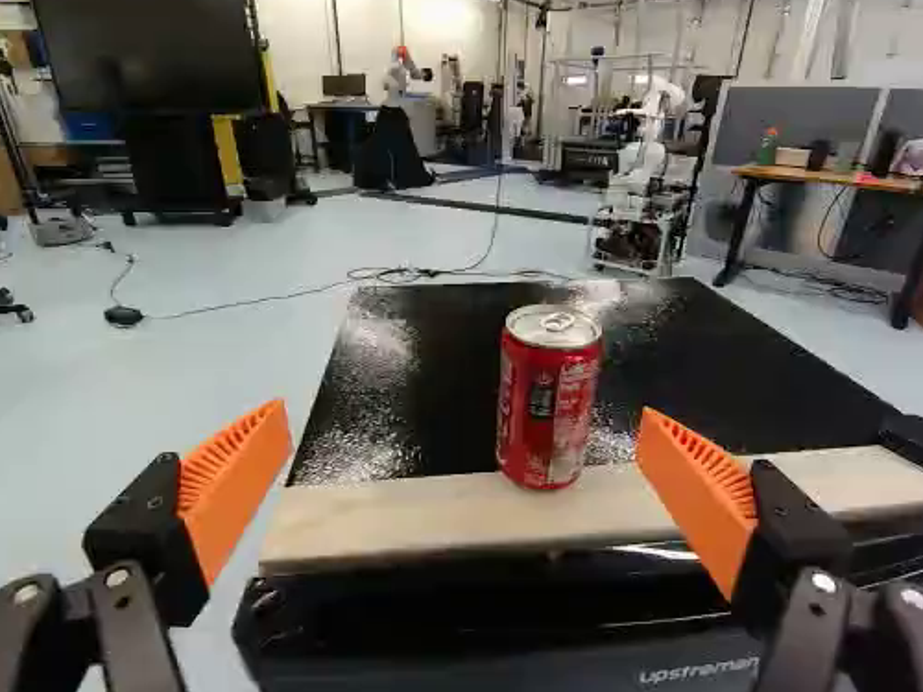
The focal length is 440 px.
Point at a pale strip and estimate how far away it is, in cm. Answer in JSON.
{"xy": [397, 524], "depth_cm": 25.0}
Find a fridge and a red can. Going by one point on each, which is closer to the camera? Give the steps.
Fridge: pixel (497, 657), depth ≈ 21.7 cm
Red can: pixel (552, 406), depth ≈ 24.0 cm
Depths: 21.7 < 24.0
Closer to the camera: fridge
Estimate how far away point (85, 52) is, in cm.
305.3
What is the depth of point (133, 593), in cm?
9.8
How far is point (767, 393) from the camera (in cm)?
37.0
